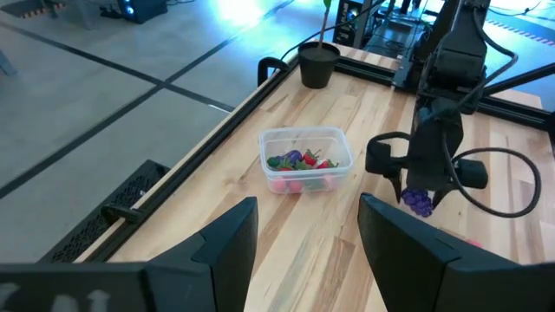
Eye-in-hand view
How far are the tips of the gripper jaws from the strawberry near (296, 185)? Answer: Roughly 0.435 m.
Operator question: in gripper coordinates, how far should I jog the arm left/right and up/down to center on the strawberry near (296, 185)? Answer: Right by 0.019 m and down by 0.178 m.
